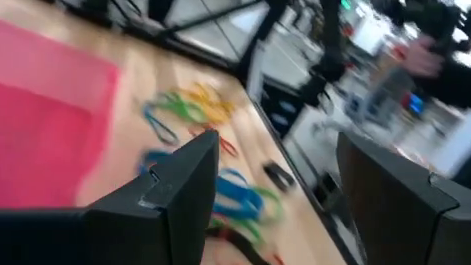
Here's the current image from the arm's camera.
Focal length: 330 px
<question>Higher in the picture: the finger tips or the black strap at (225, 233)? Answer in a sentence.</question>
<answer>In the picture, the finger tips appear higher than the black strap at (225, 233).</answer>
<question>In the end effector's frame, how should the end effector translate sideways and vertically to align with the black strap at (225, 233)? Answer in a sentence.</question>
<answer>The sideways and vertical offset from the gripper's axis to the black strap at (225, 233) is 42 mm to the left and 198 mm down.</answer>
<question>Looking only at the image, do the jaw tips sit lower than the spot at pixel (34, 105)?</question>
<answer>Yes.</answer>
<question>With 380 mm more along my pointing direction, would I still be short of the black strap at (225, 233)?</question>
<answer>no</answer>
